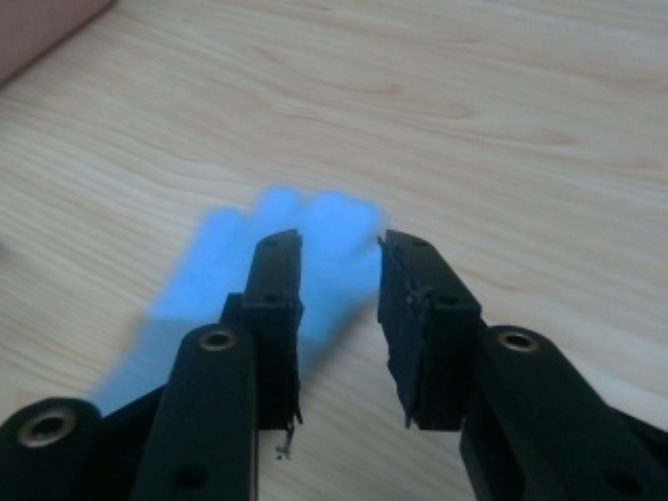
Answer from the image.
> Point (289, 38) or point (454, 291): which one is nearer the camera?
point (454, 291)
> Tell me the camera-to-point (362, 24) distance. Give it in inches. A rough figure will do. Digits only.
11
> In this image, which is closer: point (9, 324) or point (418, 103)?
point (9, 324)
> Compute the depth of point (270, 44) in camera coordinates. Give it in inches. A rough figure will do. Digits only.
11
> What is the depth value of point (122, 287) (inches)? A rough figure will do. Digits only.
7
